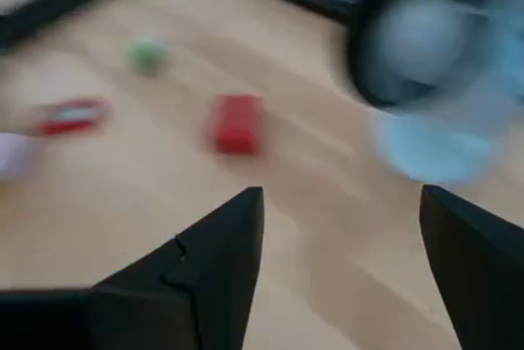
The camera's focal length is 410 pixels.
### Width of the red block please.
0.052 meters.

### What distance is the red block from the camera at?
0.392 meters.

